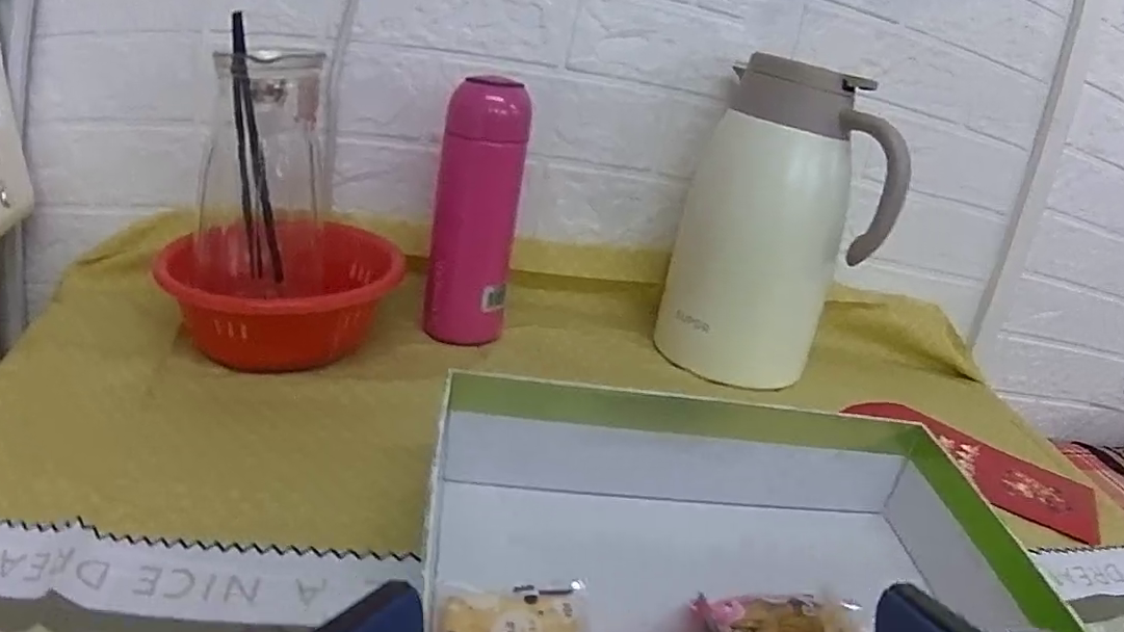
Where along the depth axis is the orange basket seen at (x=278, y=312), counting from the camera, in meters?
0.421 m
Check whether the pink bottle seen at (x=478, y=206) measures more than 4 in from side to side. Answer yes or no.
no
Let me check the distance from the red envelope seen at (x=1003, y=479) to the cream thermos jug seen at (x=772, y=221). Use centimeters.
26.7 cm
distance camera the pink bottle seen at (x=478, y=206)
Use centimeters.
52.5 cm
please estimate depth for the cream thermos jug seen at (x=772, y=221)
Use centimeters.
55.8 cm
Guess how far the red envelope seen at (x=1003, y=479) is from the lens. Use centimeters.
56.0 cm
